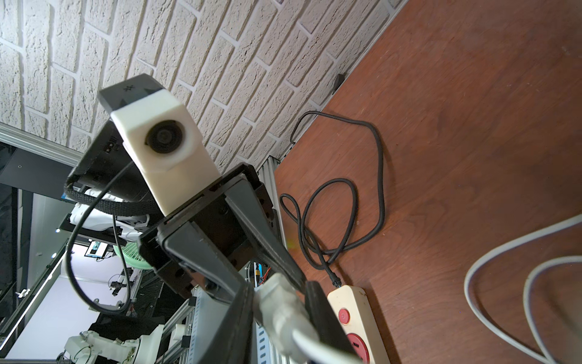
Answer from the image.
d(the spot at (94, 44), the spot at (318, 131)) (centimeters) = 53.1
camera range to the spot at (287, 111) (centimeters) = 58.8
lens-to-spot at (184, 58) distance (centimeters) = 48.0
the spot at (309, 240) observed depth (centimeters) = 39.8
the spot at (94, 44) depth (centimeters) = 44.8
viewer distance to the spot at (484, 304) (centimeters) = 18.3
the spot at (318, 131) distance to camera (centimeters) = 49.9
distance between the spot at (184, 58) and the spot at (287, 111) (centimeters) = 28.0
